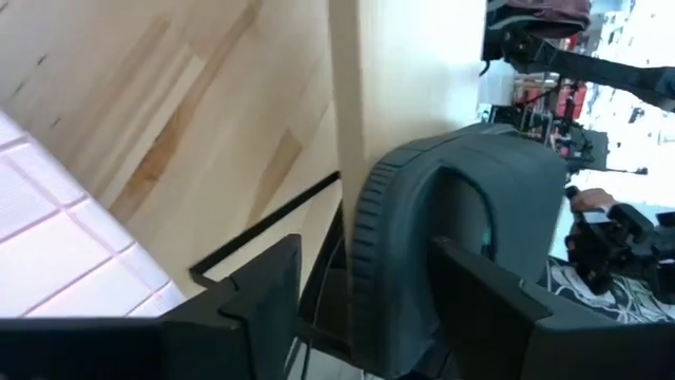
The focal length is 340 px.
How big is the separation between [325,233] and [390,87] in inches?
11.55

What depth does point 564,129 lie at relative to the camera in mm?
2918

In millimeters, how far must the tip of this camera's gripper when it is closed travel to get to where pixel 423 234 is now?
18

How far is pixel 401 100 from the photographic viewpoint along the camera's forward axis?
14.7cm

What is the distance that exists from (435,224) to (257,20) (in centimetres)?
23.3

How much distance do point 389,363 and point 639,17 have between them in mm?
5200

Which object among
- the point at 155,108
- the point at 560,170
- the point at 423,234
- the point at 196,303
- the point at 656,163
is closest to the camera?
the point at 196,303

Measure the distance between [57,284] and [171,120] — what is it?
0.13 m

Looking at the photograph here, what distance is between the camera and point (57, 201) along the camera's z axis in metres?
0.12

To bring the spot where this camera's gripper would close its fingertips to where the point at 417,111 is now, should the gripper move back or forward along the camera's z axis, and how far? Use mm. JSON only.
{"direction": "forward", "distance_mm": 52}

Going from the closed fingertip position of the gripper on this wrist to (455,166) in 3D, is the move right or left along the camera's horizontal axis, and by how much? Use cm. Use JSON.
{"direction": "right", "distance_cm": 2.9}

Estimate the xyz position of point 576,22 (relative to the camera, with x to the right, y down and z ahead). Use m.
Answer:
(1.681, -1.211, 2.401)

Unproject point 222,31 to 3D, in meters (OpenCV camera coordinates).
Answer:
(-0.085, -0.116, 0.244)

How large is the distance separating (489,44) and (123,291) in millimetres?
903

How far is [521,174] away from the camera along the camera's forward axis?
12.9 centimetres

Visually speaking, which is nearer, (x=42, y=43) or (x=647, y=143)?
(x=42, y=43)

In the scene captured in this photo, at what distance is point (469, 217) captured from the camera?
0.437 ft

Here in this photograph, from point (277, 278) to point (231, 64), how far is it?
22.5 cm

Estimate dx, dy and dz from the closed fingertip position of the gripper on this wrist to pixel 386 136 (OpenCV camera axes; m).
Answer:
(0.009, -0.042, 0.028)

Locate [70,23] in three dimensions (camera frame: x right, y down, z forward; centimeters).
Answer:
(-13.6, -8.5, 17.0)

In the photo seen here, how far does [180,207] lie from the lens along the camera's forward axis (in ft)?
0.79

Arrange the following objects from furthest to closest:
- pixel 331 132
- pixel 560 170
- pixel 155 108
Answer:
pixel 331 132
pixel 155 108
pixel 560 170

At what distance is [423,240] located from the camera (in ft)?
0.36

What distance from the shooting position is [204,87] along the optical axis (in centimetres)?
24.0

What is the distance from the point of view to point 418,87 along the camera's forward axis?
0.16 metres

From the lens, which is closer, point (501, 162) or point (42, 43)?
point (501, 162)
